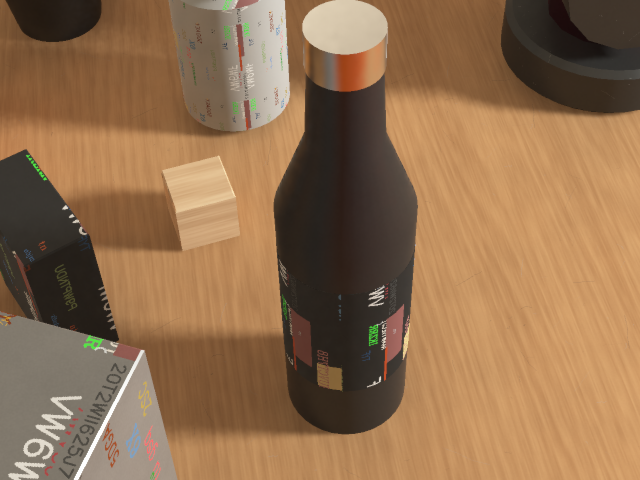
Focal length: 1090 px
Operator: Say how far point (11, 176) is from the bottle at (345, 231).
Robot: 19.7 centimetres
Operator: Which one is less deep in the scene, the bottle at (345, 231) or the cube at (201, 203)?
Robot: I'd say the bottle.
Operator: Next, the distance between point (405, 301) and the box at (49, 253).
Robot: approx 16.6 centimetres
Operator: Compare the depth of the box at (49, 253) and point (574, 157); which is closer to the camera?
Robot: It's the box at (49, 253).
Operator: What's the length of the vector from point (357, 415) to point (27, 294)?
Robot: Just about 17.2 centimetres.
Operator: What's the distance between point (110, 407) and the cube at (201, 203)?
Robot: They're about 26.3 centimetres apart.
